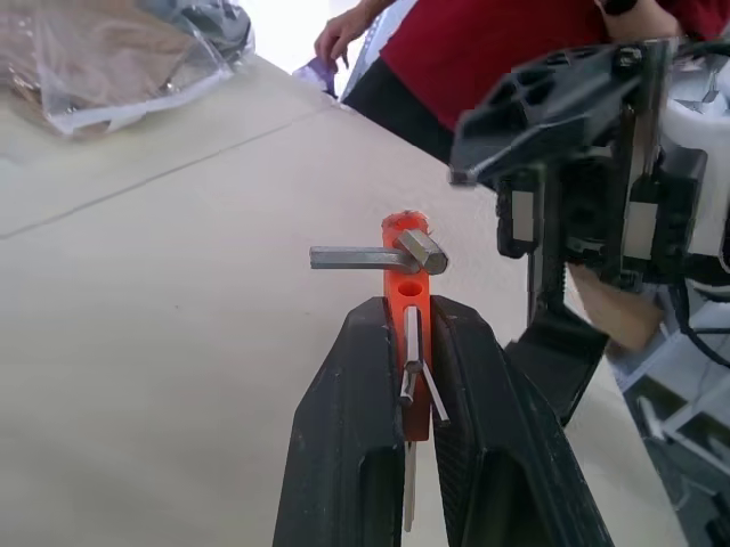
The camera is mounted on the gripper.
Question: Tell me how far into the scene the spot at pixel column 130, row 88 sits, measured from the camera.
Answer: About 303 mm from the camera.

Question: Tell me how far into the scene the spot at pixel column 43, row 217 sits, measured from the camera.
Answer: About 222 mm from the camera.

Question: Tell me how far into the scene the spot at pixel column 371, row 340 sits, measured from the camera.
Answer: About 75 mm from the camera.

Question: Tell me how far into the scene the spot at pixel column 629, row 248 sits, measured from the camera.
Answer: About 137 mm from the camera.

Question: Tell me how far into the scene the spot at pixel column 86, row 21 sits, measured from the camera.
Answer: About 318 mm from the camera.

